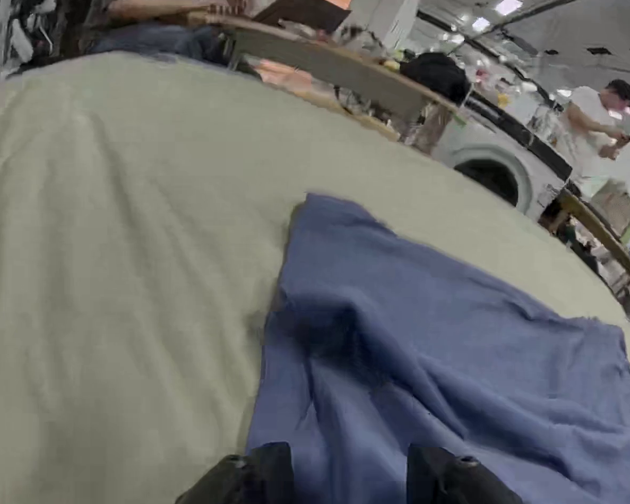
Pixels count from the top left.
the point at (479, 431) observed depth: 0.14m
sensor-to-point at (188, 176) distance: 0.25m
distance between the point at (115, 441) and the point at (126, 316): 0.06m
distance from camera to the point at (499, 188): 1.14m
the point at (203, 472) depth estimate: 0.09m
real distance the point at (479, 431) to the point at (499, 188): 1.28m
